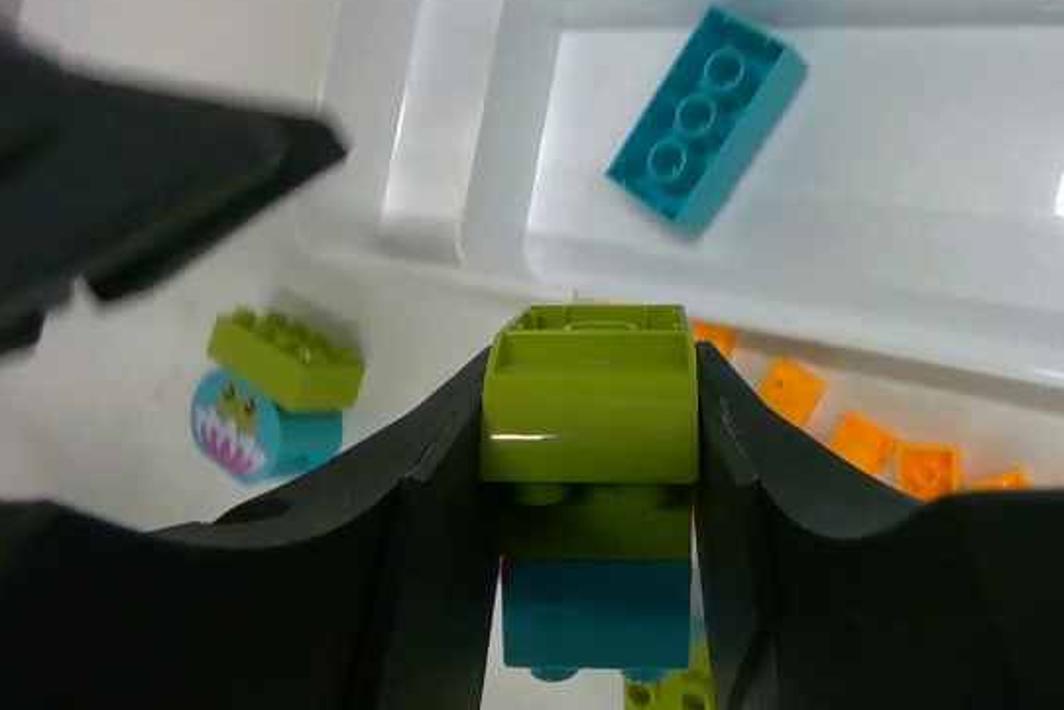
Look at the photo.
Sanity check: how long is the lime green brick at <307, 372> really?
0.070 m, roughly.

Please report the distance between the lens and the lime green brick at <307, 372>.
About 0.307 m.

